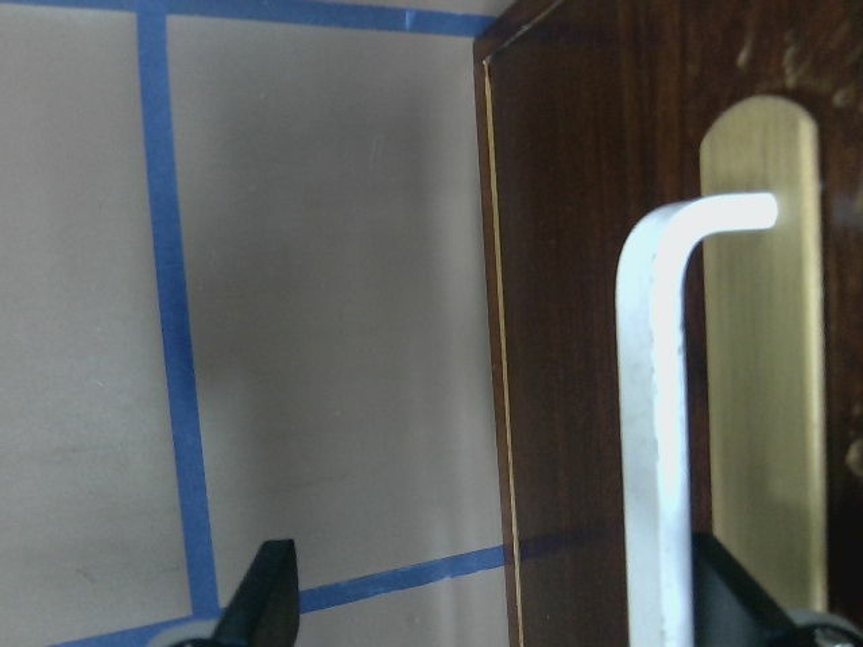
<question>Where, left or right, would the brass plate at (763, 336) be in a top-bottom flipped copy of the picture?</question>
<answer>Right.</answer>
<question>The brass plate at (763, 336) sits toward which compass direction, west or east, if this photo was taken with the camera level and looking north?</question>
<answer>East.</answer>
